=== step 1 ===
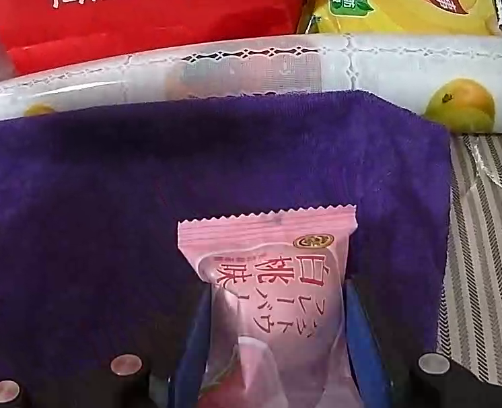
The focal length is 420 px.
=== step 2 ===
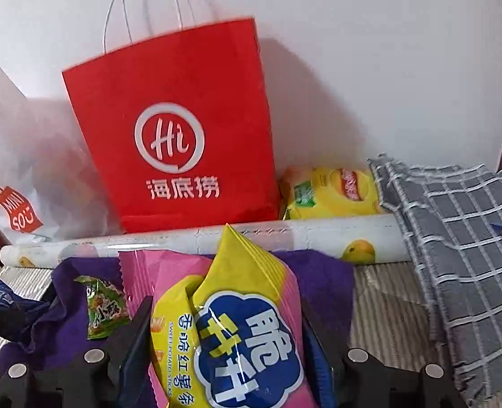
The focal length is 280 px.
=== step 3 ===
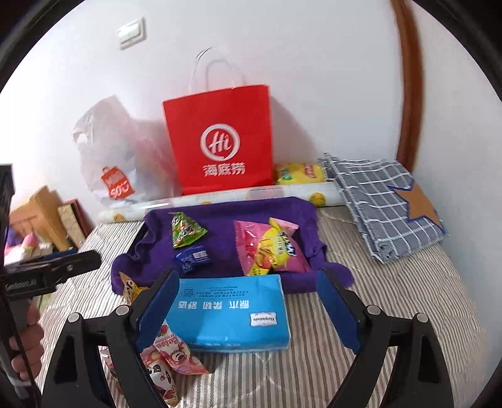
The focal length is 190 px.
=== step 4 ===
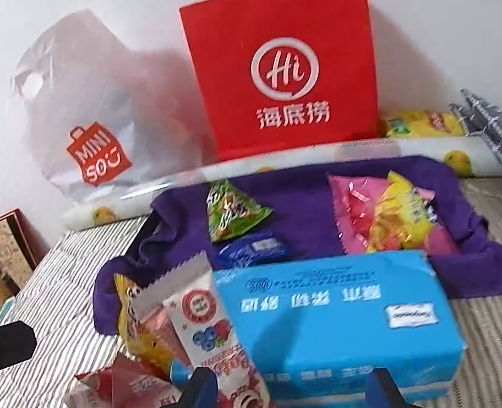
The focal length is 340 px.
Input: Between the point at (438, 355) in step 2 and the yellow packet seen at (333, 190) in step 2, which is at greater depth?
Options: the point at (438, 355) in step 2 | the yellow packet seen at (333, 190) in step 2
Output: the yellow packet seen at (333, 190) in step 2
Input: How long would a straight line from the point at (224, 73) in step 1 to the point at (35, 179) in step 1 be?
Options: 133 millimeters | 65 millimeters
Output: 133 millimeters
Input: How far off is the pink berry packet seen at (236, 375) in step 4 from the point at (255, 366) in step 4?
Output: 23 millimeters
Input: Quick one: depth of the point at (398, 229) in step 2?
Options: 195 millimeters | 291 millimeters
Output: 291 millimeters
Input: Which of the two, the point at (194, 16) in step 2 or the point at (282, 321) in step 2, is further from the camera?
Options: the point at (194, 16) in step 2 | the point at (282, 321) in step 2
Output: the point at (194, 16) in step 2
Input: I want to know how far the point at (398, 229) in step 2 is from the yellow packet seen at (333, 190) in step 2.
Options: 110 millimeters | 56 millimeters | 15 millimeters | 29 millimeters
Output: 110 millimeters
